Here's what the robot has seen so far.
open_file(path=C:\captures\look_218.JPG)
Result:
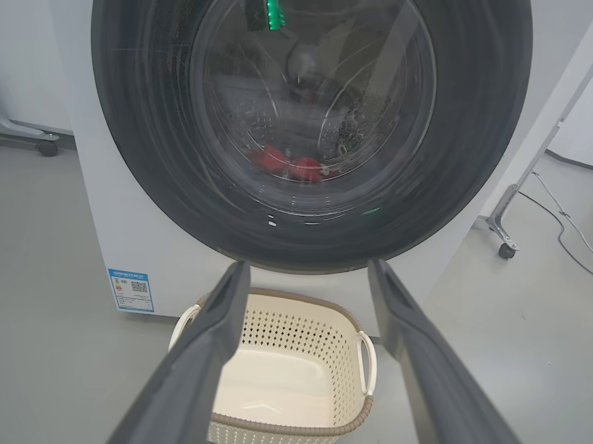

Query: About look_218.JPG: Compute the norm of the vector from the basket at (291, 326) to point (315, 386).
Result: about 104 mm
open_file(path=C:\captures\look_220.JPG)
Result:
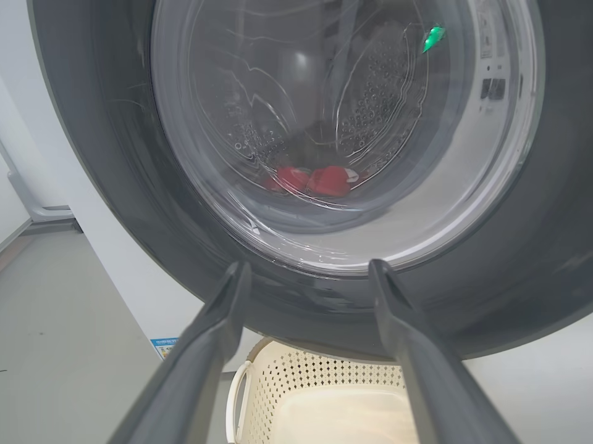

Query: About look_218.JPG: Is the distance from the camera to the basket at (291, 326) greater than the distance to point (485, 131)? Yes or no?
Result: yes
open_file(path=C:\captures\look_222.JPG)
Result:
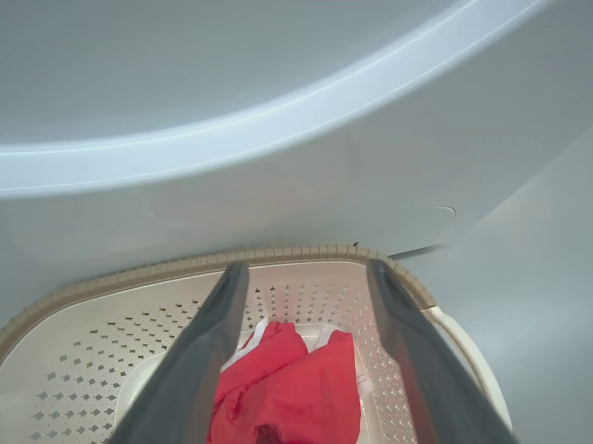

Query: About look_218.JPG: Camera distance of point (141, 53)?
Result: about 294 mm
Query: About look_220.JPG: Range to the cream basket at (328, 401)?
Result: about 464 mm
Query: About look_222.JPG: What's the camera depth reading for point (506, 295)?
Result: about 325 mm
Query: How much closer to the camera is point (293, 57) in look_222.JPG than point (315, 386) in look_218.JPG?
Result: 400 mm
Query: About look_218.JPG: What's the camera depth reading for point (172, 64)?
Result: about 317 mm
